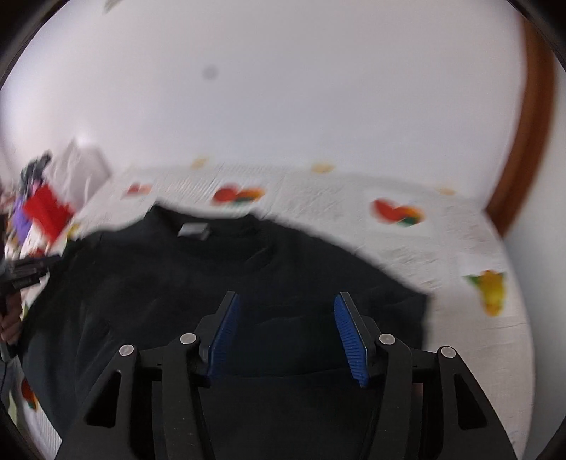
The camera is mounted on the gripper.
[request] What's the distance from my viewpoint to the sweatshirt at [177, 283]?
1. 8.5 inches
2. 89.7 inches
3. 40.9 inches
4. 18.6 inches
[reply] 1
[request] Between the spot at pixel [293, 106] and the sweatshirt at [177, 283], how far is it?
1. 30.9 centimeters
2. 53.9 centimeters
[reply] 1
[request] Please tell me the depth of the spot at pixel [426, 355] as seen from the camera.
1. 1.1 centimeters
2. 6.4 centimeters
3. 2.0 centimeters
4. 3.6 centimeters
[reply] 2
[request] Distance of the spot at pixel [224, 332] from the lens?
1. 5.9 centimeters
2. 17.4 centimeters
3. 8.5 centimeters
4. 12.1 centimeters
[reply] 3
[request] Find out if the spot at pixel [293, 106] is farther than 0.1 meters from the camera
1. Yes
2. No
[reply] 1
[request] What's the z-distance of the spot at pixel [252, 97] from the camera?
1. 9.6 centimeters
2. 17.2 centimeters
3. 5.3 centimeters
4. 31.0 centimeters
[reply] 4
